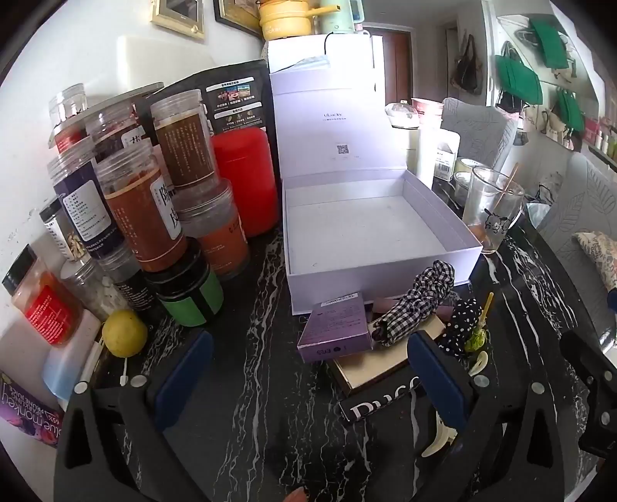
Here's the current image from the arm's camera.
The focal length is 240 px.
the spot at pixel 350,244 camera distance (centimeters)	31.7
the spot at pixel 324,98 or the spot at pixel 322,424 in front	spot at pixel 322,424
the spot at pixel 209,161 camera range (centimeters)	22.6
